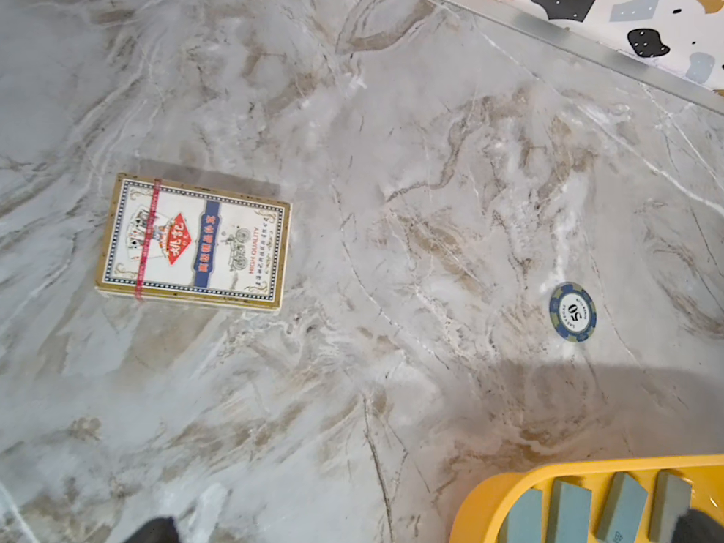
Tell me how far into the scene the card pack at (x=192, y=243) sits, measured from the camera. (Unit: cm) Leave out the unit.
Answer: 27.4
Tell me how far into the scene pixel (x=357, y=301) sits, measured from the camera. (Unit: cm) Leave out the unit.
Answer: 30.7
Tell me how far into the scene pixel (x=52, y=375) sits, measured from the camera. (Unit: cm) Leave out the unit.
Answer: 26.4
